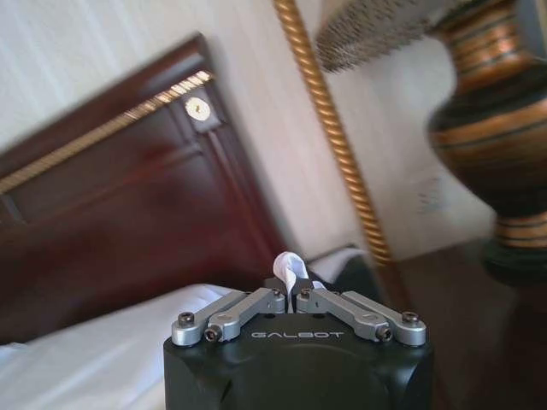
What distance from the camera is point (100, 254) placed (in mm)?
837

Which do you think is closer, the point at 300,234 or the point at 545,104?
the point at 545,104

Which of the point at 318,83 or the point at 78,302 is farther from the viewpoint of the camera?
the point at 78,302

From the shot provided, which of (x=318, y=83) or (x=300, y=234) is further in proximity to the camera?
(x=300, y=234)

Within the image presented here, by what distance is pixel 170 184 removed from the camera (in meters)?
0.77

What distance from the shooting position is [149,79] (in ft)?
2.25

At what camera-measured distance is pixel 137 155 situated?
2.488ft

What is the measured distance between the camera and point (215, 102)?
69.3cm

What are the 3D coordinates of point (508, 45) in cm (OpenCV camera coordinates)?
(28.5, -19.3, 39.6)

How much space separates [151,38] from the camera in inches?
29.52

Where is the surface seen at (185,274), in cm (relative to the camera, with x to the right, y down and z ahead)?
(-20.7, 16.7, 82.4)

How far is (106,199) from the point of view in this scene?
794mm

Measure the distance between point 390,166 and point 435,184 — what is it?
10.9 cm

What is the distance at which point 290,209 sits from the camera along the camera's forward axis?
0.83 m

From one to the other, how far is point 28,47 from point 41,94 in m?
0.11

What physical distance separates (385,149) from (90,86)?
0.71 meters

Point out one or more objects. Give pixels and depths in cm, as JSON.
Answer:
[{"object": "dark headboard", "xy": [112, 214], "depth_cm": 80.3}]

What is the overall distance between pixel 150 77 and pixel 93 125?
0.17 meters
